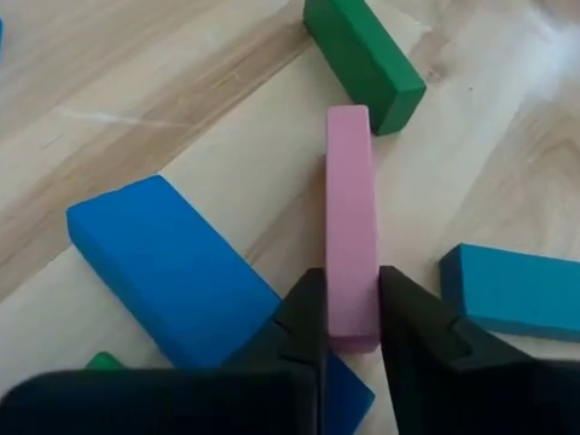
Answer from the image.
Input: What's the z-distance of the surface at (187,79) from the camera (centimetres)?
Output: 12.7 cm
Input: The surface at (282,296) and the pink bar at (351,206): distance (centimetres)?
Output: 2.9 cm
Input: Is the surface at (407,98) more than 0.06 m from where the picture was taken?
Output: yes
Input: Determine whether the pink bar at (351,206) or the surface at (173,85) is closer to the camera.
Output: the pink bar at (351,206)
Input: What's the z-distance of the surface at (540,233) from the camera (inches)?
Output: 4.7 in
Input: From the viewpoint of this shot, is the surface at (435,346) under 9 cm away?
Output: yes
